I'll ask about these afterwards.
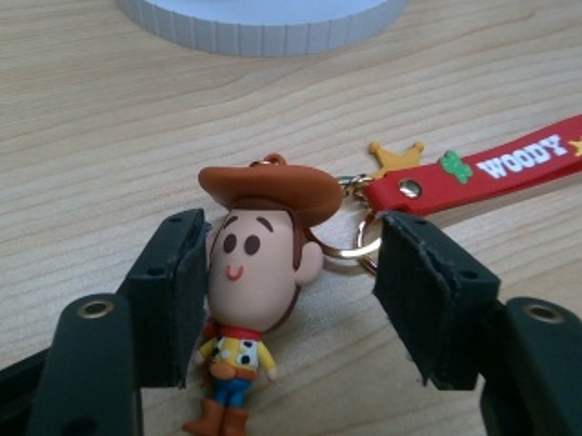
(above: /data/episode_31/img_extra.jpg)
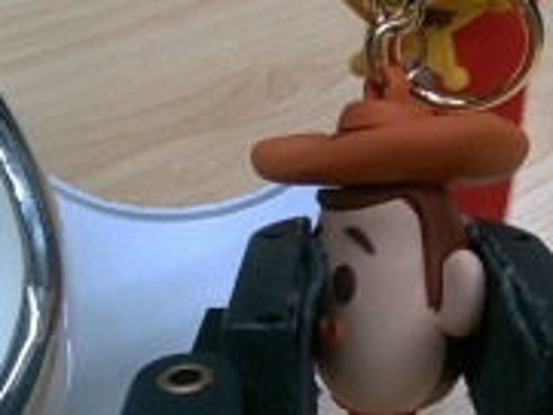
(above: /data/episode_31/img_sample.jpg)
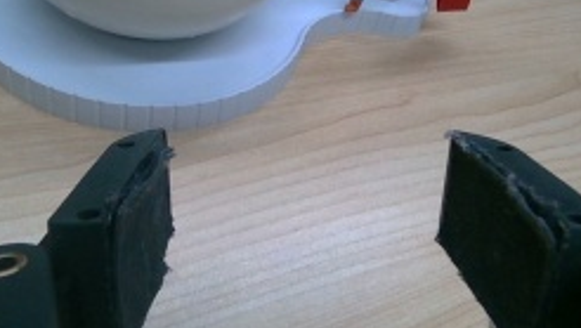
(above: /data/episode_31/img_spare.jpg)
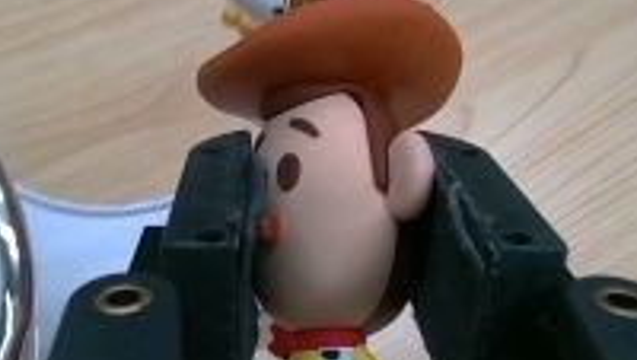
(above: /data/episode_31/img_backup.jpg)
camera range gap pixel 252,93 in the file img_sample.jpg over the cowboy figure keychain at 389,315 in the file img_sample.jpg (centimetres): 14.4
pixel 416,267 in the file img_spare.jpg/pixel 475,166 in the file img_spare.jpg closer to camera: pixel 475,166 in the file img_spare.jpg
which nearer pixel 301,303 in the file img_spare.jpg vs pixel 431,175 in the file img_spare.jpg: pixel 301,303 in the file img_spare.jpg
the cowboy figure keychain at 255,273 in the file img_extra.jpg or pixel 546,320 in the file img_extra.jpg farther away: cowboy figure keychain at 255,273 in the file img_extra.jpg
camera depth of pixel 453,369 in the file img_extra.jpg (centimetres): 7.5
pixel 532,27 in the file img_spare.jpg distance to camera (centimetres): 35.5
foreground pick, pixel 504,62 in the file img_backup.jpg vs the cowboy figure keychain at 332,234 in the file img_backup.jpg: cowboy figure keychain at 332,234 in the file img_backup.jpg
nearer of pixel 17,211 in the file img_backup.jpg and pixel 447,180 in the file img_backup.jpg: pixel 447,180 in the file img_backup.jpg
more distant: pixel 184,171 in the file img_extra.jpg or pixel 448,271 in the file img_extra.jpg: pixel 184,171 in the file img_extra.jpg
